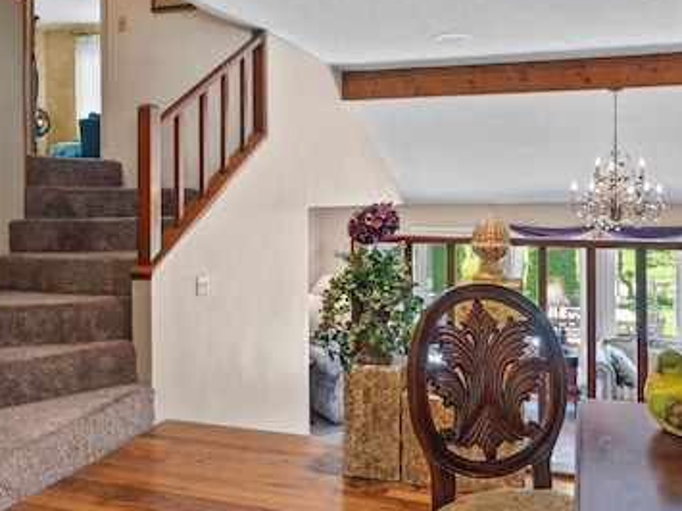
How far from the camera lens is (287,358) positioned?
16.4 feet

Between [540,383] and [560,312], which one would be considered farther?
[560,312]

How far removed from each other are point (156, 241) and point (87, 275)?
0.55 meters

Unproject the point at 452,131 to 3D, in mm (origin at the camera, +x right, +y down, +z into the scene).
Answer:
(1044, -1159, 6361)

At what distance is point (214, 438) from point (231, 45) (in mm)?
2616

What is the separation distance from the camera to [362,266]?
2952mm

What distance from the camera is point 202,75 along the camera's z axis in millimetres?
4769

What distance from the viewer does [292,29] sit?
437 centimetres

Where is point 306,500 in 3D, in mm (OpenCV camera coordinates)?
(-127, 935, 2766)

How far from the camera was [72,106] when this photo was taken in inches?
260

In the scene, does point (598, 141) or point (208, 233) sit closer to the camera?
point (208, 233)

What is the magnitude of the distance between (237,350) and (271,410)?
26.2 inches

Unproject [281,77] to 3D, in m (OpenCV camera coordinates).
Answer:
(-0.40, -1.21, 4.67)

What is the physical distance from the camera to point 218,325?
13.4 ft

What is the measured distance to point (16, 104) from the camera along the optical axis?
4274 millimetres

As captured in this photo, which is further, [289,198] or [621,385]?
[621,385]

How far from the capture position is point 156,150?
11.6 ft

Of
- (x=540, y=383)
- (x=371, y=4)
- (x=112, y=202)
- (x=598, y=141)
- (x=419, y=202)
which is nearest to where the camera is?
(x=540, y=383)

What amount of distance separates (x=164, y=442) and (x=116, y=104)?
2.76 metres

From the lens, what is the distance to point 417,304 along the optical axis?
2960 mm

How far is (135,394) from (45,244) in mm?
1350

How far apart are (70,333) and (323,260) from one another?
193 inches

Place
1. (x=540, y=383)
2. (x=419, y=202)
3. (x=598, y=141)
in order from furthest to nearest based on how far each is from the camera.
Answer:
(x=419, y=202) → (x=598, y=141) → (x=540, y=383)
